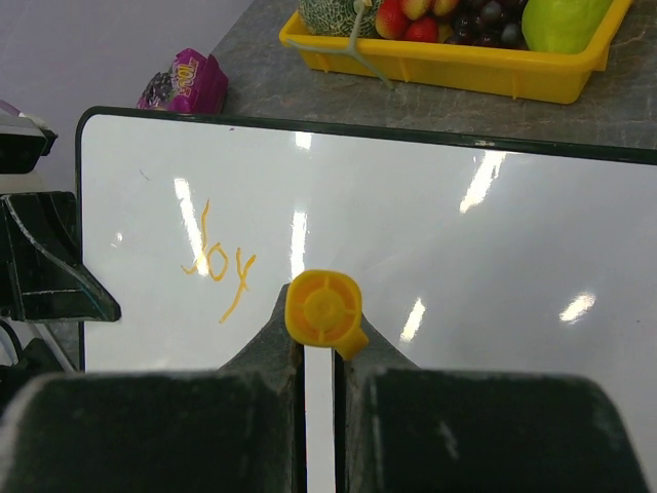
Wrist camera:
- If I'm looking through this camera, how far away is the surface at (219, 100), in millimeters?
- 596 millimeters, roughly.
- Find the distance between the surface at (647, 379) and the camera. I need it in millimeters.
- Around 159 millimeters.
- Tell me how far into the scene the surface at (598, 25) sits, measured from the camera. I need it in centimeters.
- I'd estimate 34.1 centimeters.
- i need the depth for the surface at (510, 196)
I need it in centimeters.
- About 17.1 centimeters from the camera.
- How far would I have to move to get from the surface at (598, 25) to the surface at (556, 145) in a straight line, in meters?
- That's roughly 0.272 meters.
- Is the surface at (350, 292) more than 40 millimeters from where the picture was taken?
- Yes.
